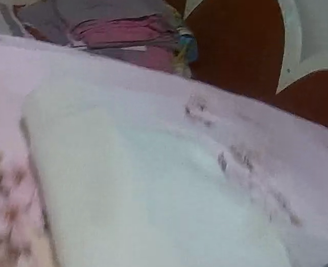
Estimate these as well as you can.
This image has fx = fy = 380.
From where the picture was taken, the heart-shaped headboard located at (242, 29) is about 5 ft away.
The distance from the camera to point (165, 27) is 5 ft.
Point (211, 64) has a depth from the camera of 5 ft.
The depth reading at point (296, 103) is 4 ft.
